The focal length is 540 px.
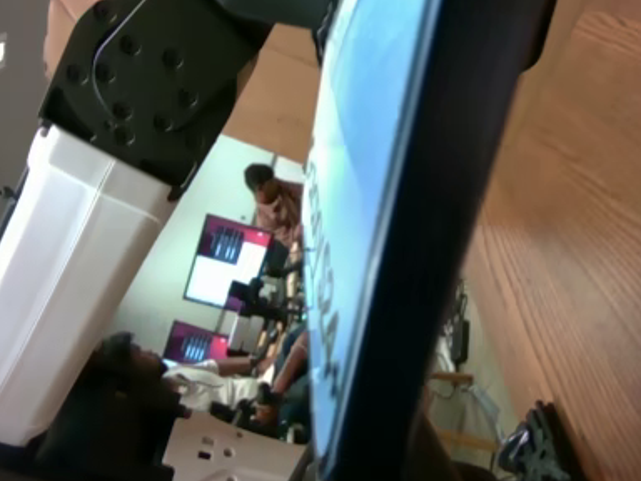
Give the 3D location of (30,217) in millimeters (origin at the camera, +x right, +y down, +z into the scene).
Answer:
(-114, -9, 232)

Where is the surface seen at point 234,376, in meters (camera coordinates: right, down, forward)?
(-0.365, 0.598, 2.459)

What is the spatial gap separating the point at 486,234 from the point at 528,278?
0.540 feet

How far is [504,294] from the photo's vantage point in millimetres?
698

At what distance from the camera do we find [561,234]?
0.609 metres

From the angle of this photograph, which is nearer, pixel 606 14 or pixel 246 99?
pixel 606 14

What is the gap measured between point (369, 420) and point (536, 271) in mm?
637

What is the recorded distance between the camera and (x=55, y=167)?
0.221 m

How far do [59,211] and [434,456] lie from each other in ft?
0.664

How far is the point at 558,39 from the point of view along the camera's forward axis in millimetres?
752

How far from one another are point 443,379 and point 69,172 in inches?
92.75

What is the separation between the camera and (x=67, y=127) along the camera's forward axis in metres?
0.215

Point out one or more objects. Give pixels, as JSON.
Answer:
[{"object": "phone", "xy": [363, 217]}]

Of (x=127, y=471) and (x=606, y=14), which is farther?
(x=606, y=14)

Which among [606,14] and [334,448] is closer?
[334,448]

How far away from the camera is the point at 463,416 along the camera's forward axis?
2247mm

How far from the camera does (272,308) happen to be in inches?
100.33

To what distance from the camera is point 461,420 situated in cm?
225.8
